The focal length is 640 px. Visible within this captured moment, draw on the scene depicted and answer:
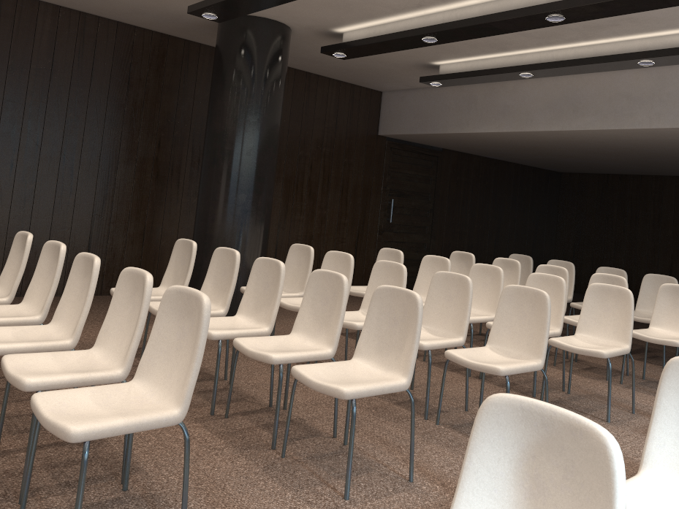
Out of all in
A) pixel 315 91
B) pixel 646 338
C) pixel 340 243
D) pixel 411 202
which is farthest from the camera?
pixel 411 202

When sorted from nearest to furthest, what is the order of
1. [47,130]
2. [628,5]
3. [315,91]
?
[628,5] → [47,130] → [315,91]

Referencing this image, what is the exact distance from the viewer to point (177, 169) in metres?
7.84

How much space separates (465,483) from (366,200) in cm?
843

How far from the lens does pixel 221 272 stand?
490 cm

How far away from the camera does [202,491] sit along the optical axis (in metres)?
2.99

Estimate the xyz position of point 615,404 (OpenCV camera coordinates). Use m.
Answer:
(2.10, 1.13, 5.11)

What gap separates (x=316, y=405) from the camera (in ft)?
14.2

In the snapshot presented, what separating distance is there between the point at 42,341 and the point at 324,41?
4897mm

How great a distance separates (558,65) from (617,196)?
23.4 ft

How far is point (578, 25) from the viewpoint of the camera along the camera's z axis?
562 cm

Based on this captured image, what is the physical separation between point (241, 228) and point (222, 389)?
2360 millimetres

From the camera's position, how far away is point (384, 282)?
5213 millimetres

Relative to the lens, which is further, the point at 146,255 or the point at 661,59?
the point at 146,255

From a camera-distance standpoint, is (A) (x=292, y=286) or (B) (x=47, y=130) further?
(B) (x=47, y=130)

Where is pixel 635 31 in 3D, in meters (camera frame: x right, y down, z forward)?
(2.71, -2.03, 5.61)

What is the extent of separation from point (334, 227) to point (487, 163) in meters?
3.85

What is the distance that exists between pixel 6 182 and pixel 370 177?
5.18 metres

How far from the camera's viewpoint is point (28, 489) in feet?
8.67

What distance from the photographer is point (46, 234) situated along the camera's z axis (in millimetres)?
6972

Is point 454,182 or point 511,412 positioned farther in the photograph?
point 454,182

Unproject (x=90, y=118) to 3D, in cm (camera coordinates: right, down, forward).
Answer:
(-280, -152, 707)

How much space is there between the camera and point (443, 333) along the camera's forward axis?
15.4 feet
